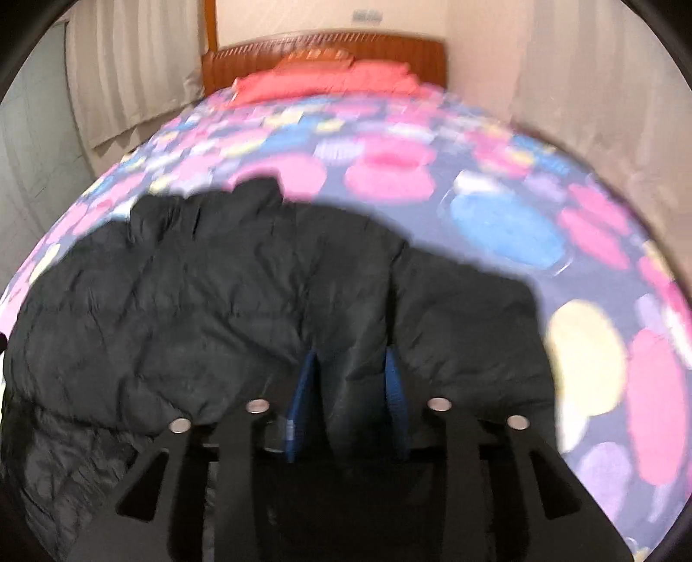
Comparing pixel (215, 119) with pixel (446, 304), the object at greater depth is pixel (215, 119).
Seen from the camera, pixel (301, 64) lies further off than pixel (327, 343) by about 0.730 m.
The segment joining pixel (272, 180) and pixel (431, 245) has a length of 0.167 m.
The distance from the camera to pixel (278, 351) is 0.147 m.
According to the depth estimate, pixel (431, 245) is 0.233 m from the camera.
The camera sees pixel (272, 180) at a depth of 0.242 m.
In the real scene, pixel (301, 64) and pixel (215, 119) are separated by 0.502 m, point to point.
